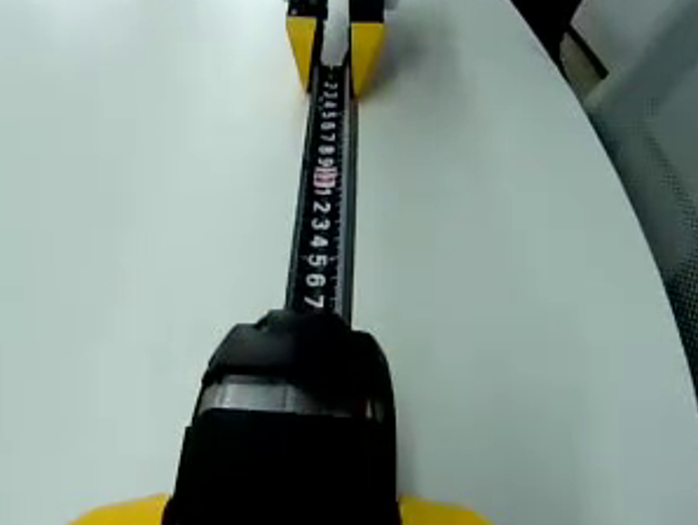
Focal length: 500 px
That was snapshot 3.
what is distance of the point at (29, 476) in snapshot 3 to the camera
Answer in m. 0.144 m
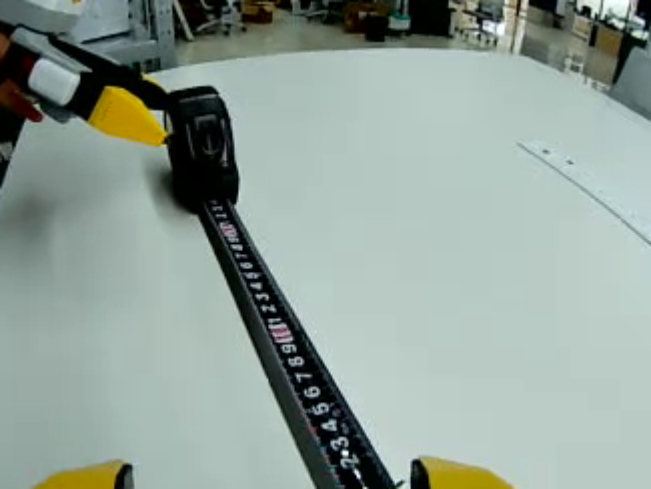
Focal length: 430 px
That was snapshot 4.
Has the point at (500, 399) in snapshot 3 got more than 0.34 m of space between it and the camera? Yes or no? No
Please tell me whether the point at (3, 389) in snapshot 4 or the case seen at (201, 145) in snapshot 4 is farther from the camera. The case seen at (201, 145) in snapshot 4
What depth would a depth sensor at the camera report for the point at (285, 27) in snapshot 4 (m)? 4.693 m
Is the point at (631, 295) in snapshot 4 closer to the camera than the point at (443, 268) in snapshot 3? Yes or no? No
